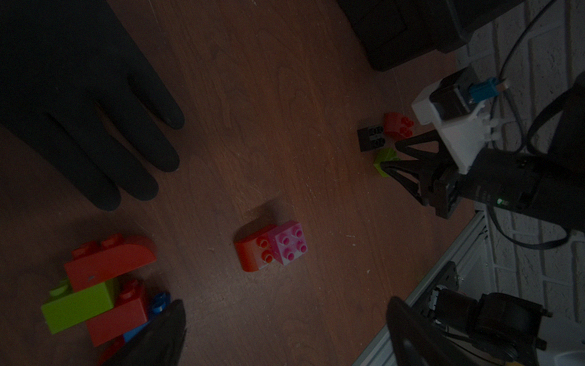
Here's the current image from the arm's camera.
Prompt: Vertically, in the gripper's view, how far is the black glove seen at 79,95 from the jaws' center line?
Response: up by 8 cm

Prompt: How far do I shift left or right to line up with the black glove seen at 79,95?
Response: left by 14 cm

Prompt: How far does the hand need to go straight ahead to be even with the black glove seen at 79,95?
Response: 9 cm

